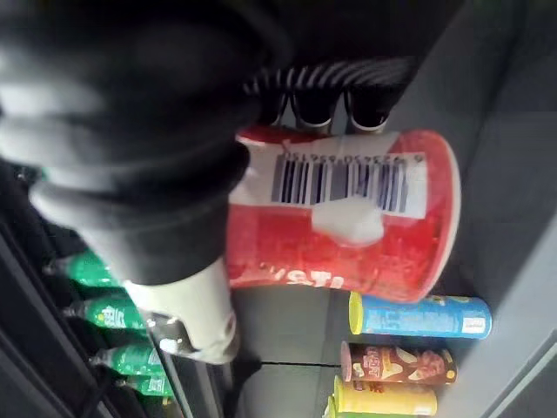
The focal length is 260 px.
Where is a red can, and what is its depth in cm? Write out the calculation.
Position in the image: (348, 209)
Endpoints: (337, 287), (351, 136)
Size in pixels = √((351 − 337)² + (287 − 136)²) = 152 px
Real size ≈ 5.5 cm
Depth = focal length × real size / size in pixels = 260 × 5.5 / 152 = 9.4 cm
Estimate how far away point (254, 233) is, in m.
0.091
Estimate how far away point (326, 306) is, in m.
0.647
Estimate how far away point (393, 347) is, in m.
0.417
